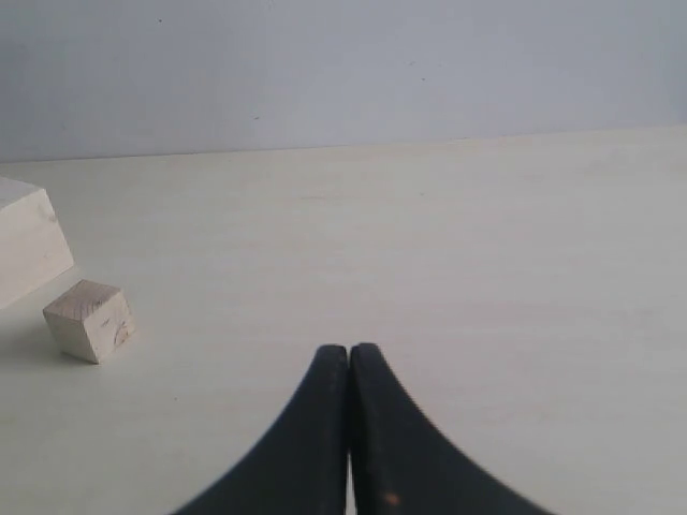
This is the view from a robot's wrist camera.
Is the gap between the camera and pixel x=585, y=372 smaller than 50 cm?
Yes.

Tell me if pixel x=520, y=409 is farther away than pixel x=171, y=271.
No.

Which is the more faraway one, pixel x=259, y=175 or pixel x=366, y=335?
Pixel x=259, y=175.

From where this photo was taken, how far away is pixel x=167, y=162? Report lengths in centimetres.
Roughly 68.7 cm.

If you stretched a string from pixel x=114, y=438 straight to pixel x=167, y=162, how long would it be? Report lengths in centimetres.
Roughly 42.7 cm.

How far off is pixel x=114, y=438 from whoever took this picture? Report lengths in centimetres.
Roughly 33.2 cm.

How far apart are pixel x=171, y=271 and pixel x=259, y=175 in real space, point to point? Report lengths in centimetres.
Roughly 20.1 cm.

